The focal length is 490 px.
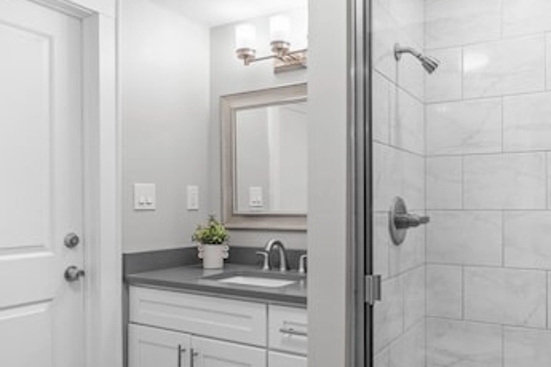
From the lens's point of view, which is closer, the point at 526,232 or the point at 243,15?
the point at 526,232

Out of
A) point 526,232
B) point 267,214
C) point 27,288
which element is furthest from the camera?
point 267,214

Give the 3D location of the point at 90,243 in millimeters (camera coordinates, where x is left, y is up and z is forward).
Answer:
(815, -270, 2213)

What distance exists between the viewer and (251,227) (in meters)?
2.61

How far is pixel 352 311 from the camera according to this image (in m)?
1.35

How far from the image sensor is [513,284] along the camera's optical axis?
1270mm

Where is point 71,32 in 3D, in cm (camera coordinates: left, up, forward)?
(89, 66, 224)

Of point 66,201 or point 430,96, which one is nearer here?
point 430,96

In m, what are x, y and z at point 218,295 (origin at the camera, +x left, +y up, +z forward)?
(0.23, -0.46, 1.97)

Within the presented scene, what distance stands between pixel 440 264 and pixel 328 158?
0.43 meters

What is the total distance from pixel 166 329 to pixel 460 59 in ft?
5.26

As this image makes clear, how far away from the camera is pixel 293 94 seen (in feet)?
8.24

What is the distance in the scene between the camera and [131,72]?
7.81 ft

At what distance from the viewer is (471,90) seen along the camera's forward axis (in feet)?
4.25

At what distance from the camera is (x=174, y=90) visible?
8.59ft

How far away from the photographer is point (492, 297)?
50.7 inches

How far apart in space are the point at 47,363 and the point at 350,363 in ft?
4.54

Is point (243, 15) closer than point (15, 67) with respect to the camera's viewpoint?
No

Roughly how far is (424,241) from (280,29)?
4.76 ft

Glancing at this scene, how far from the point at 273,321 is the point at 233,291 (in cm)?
21

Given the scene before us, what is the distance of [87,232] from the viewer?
222cm

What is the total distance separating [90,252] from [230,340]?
0.77m

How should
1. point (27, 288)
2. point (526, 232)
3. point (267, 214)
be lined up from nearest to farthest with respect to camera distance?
point (526, 232), point (27, 288), point (267, 214)
